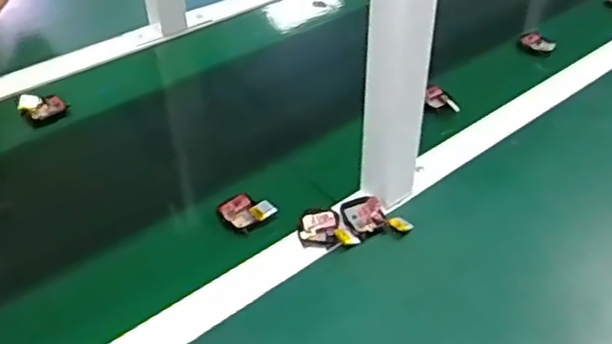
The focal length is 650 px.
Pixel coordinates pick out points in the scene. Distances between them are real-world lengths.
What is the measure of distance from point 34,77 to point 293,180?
329 mm

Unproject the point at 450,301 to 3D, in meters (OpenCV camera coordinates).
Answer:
(0.123, 0.109, 0.550)

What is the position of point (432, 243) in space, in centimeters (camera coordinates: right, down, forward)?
(11.8, 6.6, 60.3)

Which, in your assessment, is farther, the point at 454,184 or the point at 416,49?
the point at 454,184

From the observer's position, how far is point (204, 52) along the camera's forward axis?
948mm

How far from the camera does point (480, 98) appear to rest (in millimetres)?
901

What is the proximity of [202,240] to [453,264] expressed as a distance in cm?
23.4

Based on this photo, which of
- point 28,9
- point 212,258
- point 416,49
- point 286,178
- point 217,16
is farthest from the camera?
point 28,9

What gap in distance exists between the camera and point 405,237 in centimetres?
61.3

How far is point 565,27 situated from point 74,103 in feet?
2.098

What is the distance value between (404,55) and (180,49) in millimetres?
478

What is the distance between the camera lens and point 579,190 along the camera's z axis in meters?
0.642

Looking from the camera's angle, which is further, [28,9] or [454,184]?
[28,9]

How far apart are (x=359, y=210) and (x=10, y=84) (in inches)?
17.07

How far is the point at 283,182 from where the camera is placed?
2.279ft

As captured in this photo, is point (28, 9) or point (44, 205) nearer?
point (44, 205)

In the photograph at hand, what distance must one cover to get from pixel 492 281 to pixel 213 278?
0.253m

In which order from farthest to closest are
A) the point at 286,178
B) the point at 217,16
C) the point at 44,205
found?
the point at 217,16 → the point at 44,205 → the point at 286,178

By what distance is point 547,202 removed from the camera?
0.633 meters

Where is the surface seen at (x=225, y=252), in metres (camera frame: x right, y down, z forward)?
(-0.074, 0.075, 0.624)

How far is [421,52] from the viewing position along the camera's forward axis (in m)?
0.548

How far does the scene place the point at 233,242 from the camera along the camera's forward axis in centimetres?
62.8

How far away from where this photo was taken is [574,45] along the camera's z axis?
0.840 meters
